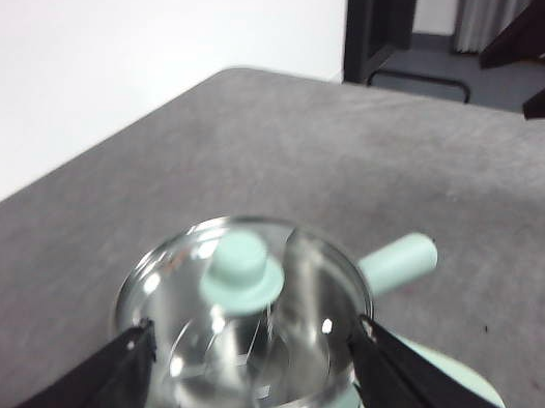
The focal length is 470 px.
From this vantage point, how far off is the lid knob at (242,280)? 264 millimeters.
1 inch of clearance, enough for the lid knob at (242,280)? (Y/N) N.
